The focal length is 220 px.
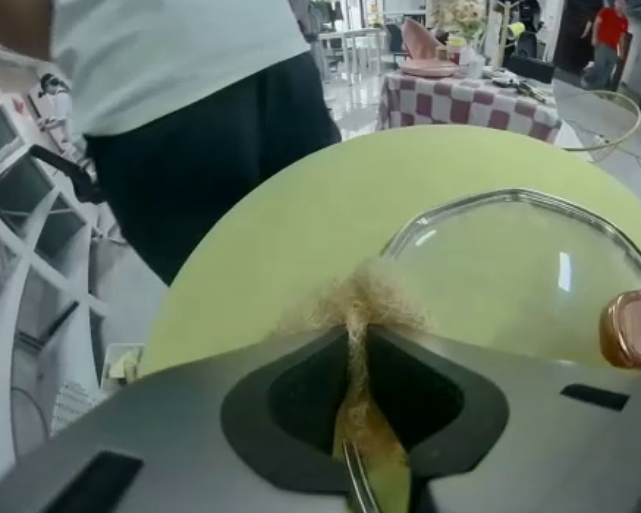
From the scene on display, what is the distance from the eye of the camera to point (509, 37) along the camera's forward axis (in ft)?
1.532

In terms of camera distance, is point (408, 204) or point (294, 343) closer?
point (294, 343)

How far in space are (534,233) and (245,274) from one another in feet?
0.815

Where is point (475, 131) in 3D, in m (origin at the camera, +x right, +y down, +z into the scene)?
(0.221, -0.177, 0.238)

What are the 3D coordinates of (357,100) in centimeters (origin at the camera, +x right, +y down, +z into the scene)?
(40.6, -191.9, 229.5)

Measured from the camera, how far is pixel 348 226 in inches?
7.36

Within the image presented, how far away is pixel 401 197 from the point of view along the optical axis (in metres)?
0.194

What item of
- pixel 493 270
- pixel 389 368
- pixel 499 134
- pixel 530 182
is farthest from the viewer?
pixel 499 134

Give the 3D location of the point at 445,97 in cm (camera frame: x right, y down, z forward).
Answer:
(40.8, -52.9, 55.0)

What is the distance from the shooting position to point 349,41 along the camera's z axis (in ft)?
8.477

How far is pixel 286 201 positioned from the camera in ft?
0.720

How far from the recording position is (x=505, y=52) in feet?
1.698

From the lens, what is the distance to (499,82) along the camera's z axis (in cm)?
48.1

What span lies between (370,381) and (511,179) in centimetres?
24.2

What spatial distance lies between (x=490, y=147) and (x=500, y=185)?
0.083m

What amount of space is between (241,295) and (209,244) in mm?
71

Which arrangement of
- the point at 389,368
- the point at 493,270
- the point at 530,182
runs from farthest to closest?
the point at 530,182, the point at 493,270, the point at 389,368

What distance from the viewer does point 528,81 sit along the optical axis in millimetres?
484

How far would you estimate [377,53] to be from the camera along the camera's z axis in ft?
8.401

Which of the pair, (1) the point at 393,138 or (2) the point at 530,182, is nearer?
(2) the point at 530,182

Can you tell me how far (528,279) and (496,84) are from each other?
0.865m

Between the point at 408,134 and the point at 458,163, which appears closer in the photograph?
the point at 458,163

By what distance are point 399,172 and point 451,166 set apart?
61 mm
